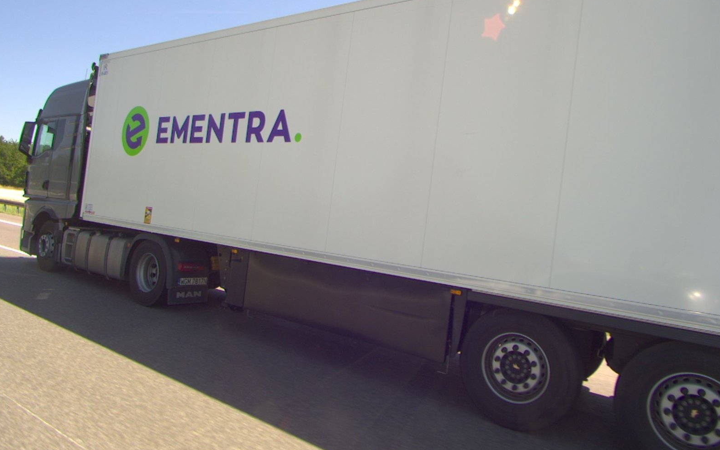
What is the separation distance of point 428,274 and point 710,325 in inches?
86.3

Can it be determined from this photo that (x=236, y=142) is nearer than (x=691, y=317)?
No

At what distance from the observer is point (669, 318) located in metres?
3.18

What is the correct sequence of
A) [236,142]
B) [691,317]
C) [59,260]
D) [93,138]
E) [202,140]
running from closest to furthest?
[691,317]
[236,142]
[202,140]
[93,138]
[59,260]

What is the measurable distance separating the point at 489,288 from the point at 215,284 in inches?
148

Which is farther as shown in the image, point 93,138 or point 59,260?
point 59,260

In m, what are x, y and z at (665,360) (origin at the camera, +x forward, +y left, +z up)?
(4.63, -3.25, -1.38)

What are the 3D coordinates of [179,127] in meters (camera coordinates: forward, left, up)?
(6.80, 2.66, 1.39)

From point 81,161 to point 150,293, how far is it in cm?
284

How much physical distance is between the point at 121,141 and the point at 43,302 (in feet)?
8.77

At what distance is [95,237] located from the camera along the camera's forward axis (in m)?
8.11

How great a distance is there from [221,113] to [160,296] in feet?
12.2

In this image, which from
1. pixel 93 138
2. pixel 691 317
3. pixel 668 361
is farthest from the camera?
pixel 93 138

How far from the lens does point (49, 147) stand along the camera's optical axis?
898 cm

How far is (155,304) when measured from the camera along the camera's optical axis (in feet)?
24.3

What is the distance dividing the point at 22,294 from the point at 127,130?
284 cm

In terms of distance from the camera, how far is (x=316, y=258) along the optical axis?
5089 millimetres

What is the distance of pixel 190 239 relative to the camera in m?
6.45

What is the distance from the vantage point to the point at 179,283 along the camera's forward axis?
22.0 ft

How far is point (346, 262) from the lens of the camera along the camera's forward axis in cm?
485

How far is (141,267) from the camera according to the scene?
715cm

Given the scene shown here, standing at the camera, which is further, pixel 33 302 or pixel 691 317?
pixel 33 302

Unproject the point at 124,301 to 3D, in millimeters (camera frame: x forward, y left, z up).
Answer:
(7244, 3706, -1165)
